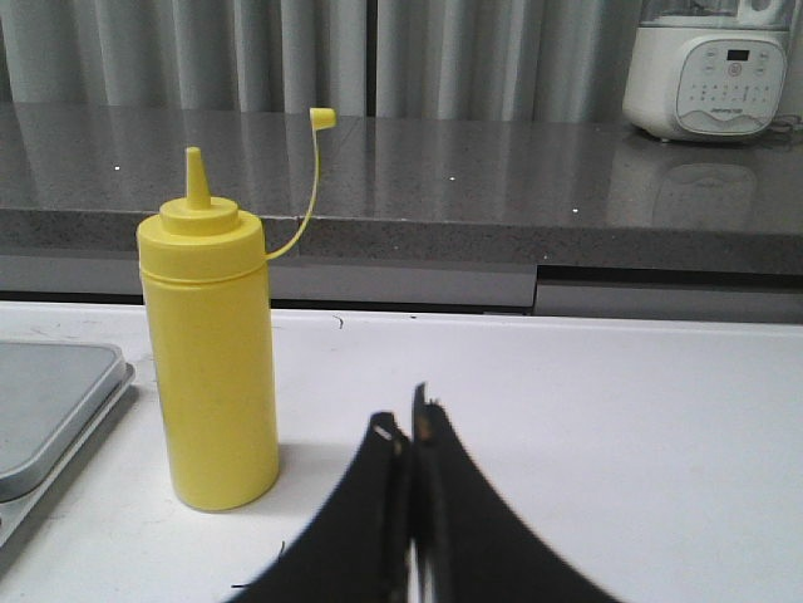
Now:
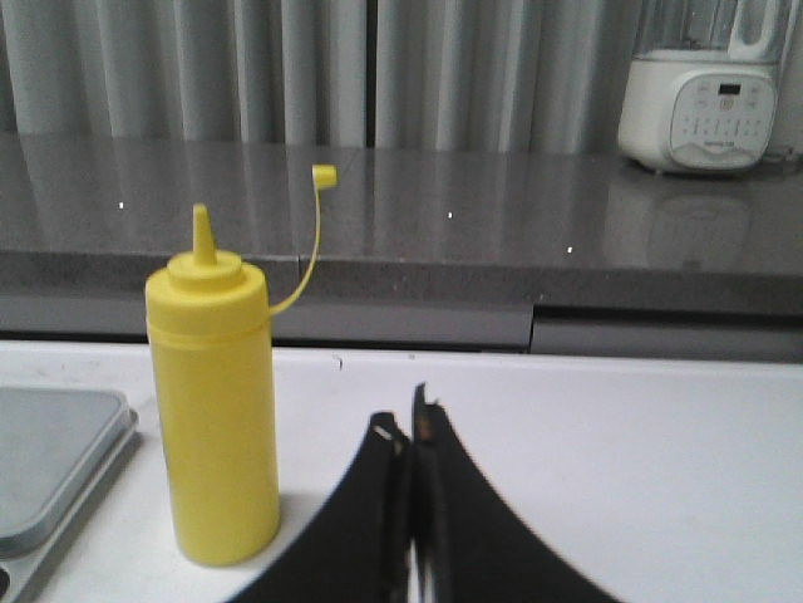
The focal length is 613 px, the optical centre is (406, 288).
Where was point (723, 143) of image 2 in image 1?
[731, 110]
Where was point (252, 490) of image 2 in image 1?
[251, 436]
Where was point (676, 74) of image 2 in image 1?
[684, 40]
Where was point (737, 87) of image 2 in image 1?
[745, 53]
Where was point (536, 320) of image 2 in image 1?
[540, 282]
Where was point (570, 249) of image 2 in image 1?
[575, 210]
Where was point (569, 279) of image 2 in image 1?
[573, 239]
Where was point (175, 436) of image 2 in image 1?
[170, 378]
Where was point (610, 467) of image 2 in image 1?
[615, 423]
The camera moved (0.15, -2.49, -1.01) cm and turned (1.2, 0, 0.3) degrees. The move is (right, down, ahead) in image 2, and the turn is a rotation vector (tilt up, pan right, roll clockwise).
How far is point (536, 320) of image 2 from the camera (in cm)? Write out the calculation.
Same point in image 1: (540, 282)
Lens distortion: small
Corrected for the turn = (540, 282) rotated by (-1.2, 0, -0.3) degrees = (540, 294)
Shift in y = 294 - 320 = -26 px
Pixels from centre = 294 - 288 = 6 px
Depth = (focal length · move down - pixels from centre · move ahead) / shift = (613 · (-2.49) - 6 · (-1.01)) / (-26) = (-1526.37 - (-6.06)) / (-26) = -1520.31 / (-26) = 58.5 cm
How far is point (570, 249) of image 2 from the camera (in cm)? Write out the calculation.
Same point in image 1: (575, 210)
Lens distortion: small
Corrected for the turn = (575, 210) rotated by (-1.2, 0, -0.3) degrees = (574, 222)
Shift in y = 222 - 249 = -27 px
Pixels from centre = 222 - 288 = -66 px
Depth = (focal length · move down - pixels from centre · move ahead) / shift = (613 · (-2.49) - (-66) · (-1.01)) / (-27) = (-1526.37 - 66.66) / (-27) = -1593.03 / (-27) = 59.0 cm
